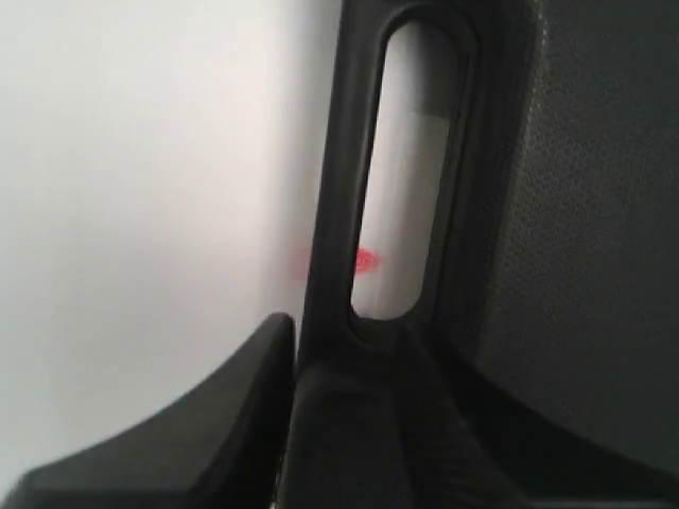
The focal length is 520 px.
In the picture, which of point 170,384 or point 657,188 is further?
point 170,384

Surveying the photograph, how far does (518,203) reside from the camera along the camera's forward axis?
13.0 cm

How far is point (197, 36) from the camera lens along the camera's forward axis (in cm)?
18.0

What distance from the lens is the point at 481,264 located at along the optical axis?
5.36 inches

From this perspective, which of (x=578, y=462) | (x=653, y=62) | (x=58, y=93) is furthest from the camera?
(x=58, y=93)

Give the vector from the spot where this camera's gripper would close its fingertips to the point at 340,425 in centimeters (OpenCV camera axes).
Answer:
(-0.1, 1.8, 2.2)

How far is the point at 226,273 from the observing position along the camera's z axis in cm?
19.5

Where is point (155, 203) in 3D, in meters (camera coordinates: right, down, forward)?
(-0.066, -0.011, 0.190)

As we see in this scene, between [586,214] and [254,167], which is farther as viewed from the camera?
[254,167]

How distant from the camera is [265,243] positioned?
0.193 meters

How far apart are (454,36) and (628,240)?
6.8 centimetres

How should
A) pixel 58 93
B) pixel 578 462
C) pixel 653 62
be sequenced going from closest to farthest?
pixel 578 462
pixel 653 62
pixel 58 93

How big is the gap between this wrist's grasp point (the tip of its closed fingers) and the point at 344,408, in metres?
0.025

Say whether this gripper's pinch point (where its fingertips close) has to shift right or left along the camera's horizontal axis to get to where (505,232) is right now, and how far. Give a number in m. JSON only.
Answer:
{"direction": "right", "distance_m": 0.040}

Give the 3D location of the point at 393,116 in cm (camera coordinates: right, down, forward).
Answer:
(1.9, -4.1, 18.4)

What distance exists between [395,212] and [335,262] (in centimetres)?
5.9

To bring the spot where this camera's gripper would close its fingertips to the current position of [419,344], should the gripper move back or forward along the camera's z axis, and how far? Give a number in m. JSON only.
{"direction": "back", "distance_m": 0.020}

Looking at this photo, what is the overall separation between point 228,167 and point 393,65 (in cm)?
6.8

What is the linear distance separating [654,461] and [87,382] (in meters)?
0.190

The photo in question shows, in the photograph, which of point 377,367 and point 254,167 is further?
point 254,167

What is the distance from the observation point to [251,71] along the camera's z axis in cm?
18.2

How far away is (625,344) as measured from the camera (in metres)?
0.136

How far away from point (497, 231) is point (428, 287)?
3.3cm

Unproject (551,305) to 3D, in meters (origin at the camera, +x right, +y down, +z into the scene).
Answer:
(0.054, 0.019, 0.135)

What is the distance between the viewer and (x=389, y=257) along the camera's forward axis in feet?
0.634

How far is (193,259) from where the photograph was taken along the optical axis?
0.635 feet

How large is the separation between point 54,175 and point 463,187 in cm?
14.3
